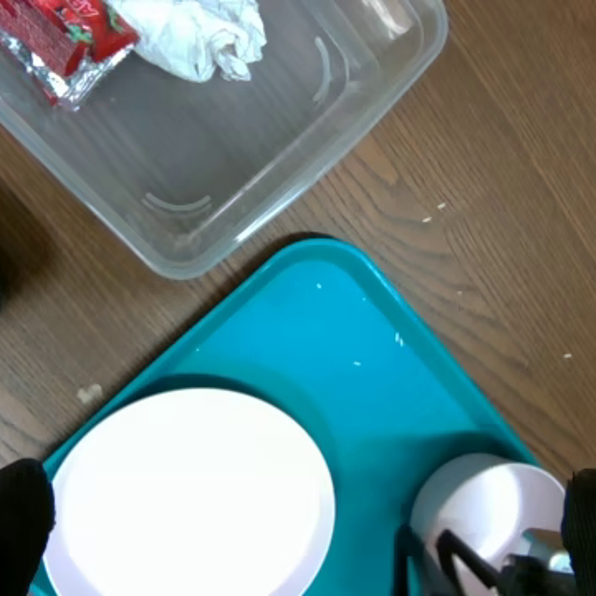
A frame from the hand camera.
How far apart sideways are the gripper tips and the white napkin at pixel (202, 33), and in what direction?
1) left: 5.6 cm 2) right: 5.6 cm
1
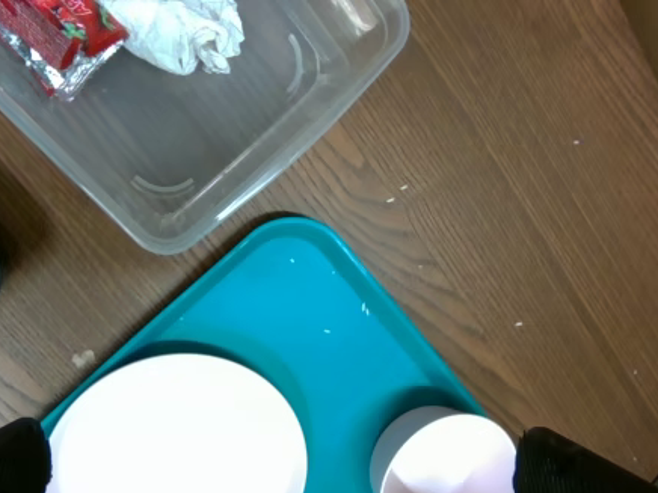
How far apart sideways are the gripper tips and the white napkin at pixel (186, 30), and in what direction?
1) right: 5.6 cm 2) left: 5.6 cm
2
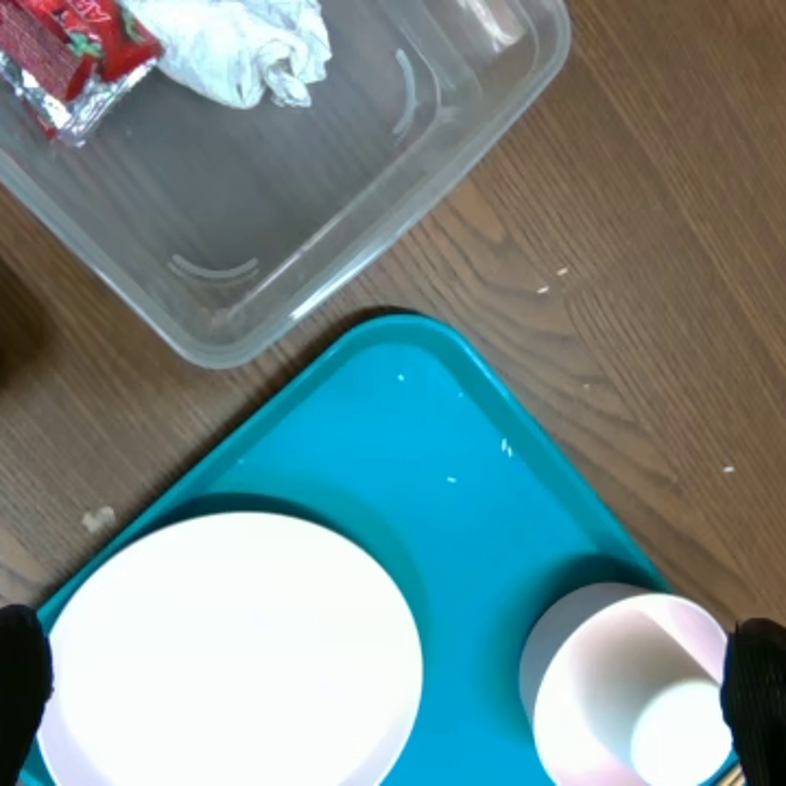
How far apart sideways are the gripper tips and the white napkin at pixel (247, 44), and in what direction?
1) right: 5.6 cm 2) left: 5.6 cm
2
